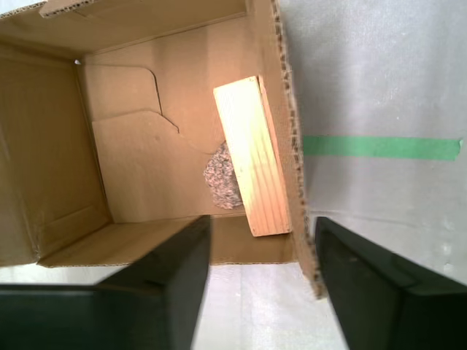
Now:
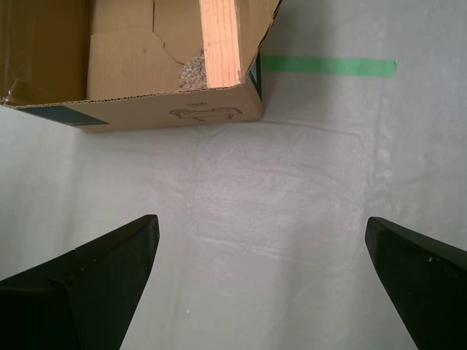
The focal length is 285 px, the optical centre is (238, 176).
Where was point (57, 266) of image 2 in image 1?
on the gripper
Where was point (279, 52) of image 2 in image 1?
[315, 132]
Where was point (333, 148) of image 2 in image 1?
[386, 240]
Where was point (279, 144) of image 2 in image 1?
hidden
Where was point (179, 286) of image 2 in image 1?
out of view
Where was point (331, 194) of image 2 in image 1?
hidden
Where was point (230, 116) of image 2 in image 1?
hidden
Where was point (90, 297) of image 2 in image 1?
on the gripper
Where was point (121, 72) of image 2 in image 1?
[137, 164]
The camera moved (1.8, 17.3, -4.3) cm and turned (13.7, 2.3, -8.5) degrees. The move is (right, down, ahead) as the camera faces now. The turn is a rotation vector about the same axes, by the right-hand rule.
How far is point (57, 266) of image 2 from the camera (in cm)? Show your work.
In image 1: it moves with the camera, so can't triangulate
Depth ≈ 6.6 cm
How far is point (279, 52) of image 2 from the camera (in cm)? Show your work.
In image 1: (315, 132)
Lens distortion: small
With the camera's turn undone = (315, 132) rotated by (-13.7, -2.3, 8.5) degrees = (303, 211)
Shift in y = 211 - 52 = 159 px
Pixels from centre = 211 - 176 = 35 px
Depth = (focal length * move down - pixels from centre * move ahead) / shift = (285 * 17.3 - 35 * (-4.3)) / 159 = (4930.5 - (-150.5)) / 159 = 5081 / 159 = 32.0 cm
